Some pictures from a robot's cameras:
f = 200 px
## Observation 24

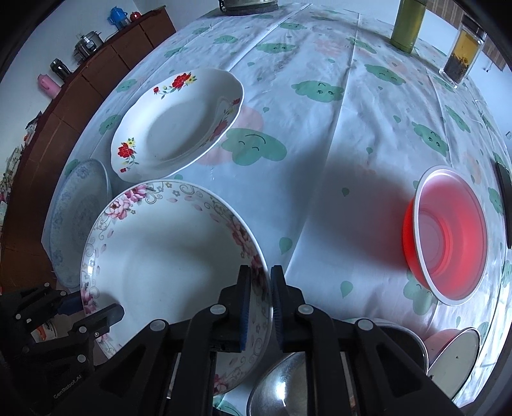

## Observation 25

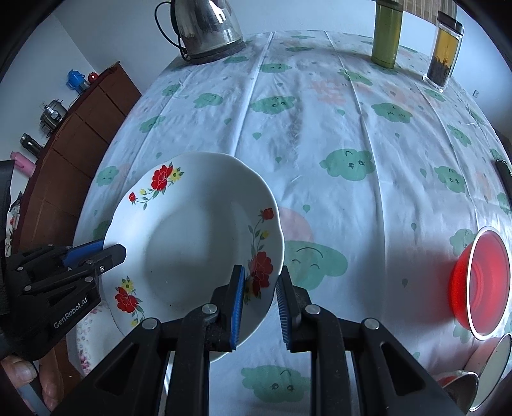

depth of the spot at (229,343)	6.3 cm
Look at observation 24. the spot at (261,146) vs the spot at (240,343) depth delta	12.2 cm
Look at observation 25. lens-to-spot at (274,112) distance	24.8 cm
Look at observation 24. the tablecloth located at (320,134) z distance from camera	18.3 cm
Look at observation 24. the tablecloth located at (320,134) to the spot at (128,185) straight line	22.9 cm
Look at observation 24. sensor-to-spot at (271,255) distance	16.1 cm
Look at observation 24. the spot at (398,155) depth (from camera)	16.7 cm
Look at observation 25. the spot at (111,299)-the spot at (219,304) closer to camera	the spot at (219,304)
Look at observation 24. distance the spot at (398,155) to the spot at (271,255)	17.4 cm
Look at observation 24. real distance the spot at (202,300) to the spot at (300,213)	10.9 cm
